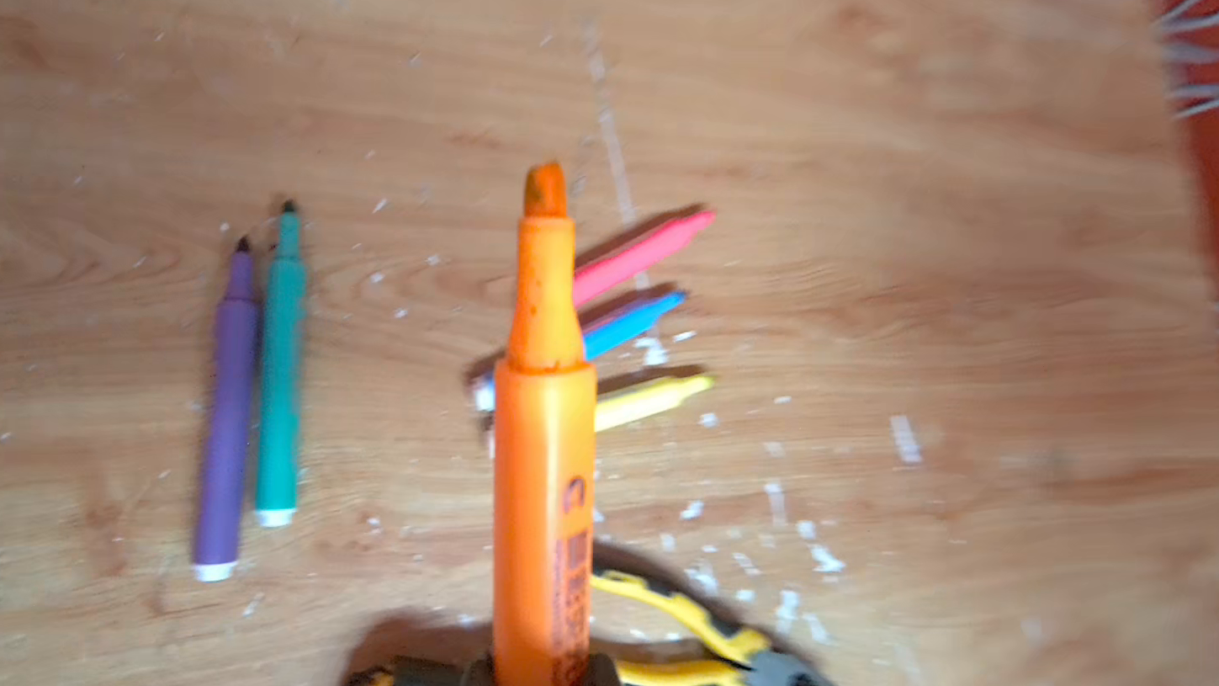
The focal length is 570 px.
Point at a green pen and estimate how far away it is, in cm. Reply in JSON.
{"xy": [288, 277], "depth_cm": 23.0}
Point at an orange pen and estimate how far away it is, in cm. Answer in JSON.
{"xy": [546, 375], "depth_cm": 7.7}
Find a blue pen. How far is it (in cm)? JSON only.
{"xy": [636, 316], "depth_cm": 28.1}
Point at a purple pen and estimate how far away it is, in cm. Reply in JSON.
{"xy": [215, 558], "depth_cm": 20.7}
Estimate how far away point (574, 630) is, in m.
0.083
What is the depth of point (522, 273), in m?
0.078
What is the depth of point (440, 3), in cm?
28.3
